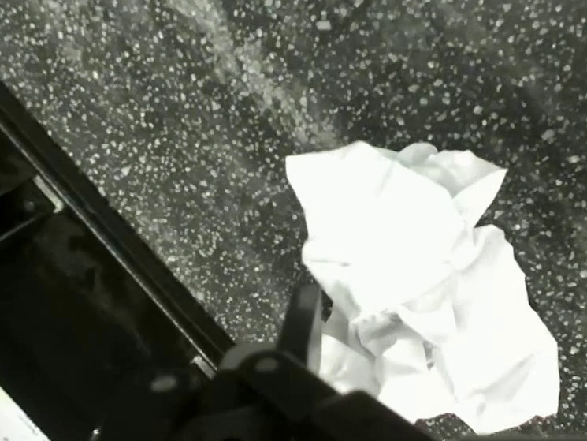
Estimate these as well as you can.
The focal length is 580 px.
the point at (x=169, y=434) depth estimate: 93 millimeters
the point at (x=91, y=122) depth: 270 millimeters
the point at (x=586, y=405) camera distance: 213 millimeters
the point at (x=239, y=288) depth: 269 millimeters
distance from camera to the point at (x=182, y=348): 275 millimeters
